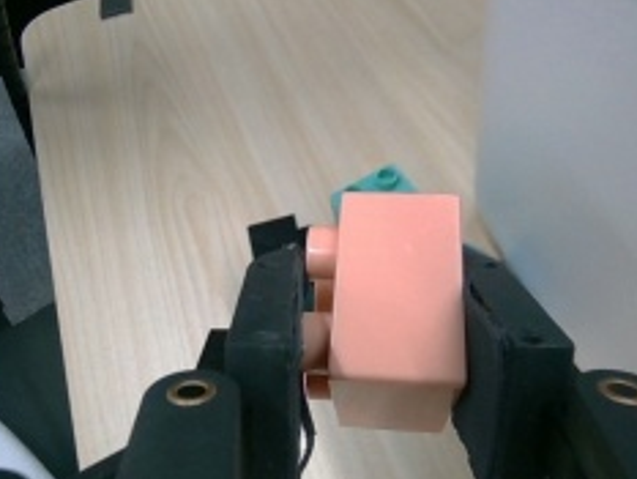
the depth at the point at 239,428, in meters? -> 0.063 meters.
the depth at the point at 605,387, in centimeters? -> 7.0 centimeters.
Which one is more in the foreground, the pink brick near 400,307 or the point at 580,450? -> The point at 580,450.
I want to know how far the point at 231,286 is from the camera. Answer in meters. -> 0.253 meters.
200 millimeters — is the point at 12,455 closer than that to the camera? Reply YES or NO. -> NO.
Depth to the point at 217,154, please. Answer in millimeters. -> 299 millimeters.
